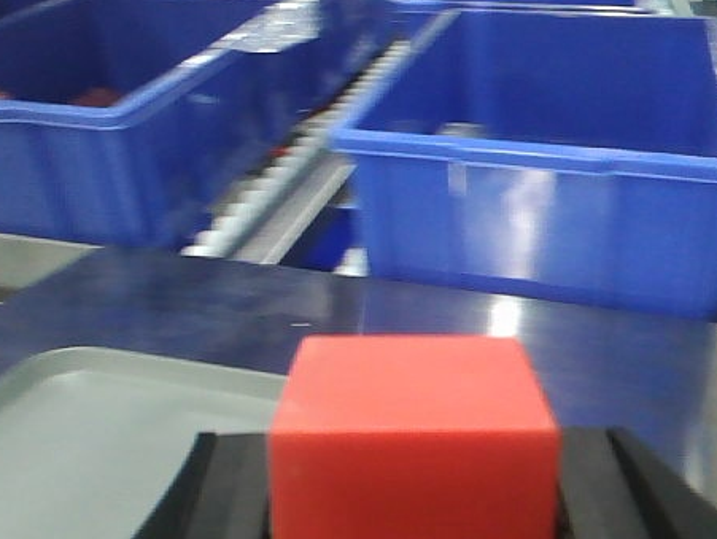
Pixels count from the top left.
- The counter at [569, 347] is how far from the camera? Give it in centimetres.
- 58.7 centimetres.
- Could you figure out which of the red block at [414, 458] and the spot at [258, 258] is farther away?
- The spot at [258, 258].
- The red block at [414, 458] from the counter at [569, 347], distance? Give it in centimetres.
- 52.5 centimetres.
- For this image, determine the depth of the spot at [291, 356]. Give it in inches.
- 23.0 inches.
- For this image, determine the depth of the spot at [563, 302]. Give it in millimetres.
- 652 millimetres.
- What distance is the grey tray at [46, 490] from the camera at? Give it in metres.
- 0.454 metres.
